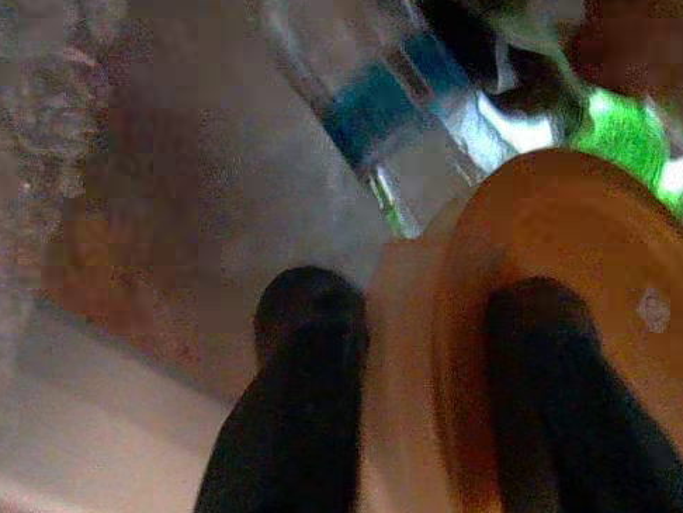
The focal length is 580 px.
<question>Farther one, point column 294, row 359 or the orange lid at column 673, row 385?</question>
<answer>The orange lid at column 673, row 385</answer>
